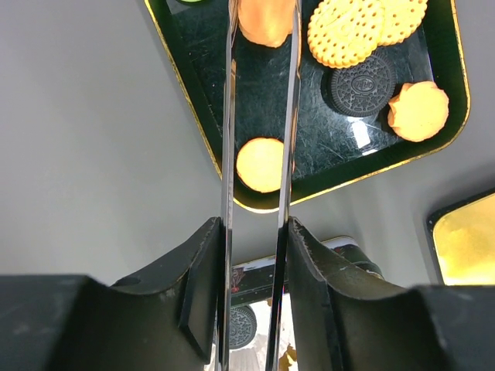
After a vertical flip (top swapped with bottom), which half of the image would the black cookie near (361, 88) be in, right or left? Answer: right
Which thirds line could the round orange cookie near (418, 114) reach without crossing the centre of the frame: right or left? Answer: right
Suppose another picture is butted against this photo's right edge. Is the black cookie near (361, 88) nearer that shared border than the opposite edge? Answer: yes
